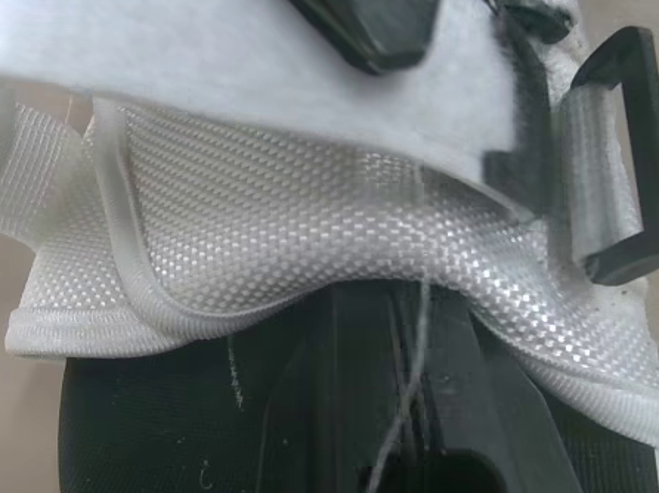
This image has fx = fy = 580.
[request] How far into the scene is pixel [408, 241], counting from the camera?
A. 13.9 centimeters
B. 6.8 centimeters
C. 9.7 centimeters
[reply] B
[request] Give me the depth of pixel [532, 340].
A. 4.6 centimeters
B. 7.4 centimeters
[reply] B
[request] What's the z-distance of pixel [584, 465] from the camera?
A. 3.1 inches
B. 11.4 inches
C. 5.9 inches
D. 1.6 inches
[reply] A
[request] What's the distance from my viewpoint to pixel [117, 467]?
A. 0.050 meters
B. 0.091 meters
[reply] B
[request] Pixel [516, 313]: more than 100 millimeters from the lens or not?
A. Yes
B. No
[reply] B
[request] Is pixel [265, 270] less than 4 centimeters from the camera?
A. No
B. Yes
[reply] A
